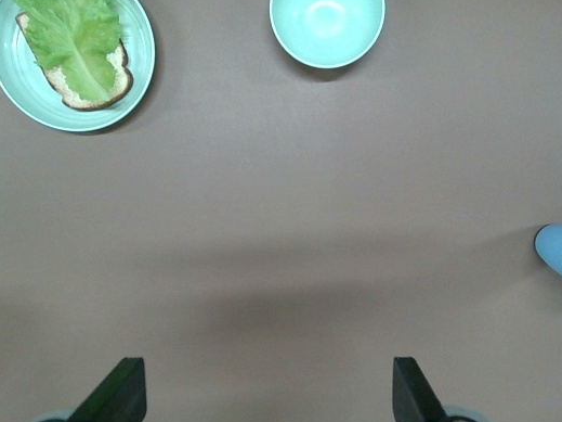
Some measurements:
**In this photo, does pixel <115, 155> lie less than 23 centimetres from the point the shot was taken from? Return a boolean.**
false

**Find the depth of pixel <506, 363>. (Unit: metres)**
0.607 metres

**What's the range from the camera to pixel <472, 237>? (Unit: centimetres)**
57.9 centimetres

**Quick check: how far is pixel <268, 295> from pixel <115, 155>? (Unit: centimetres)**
28.0 centimetres

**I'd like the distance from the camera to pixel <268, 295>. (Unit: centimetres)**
59.1 centimetres

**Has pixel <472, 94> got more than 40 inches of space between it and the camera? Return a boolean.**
false

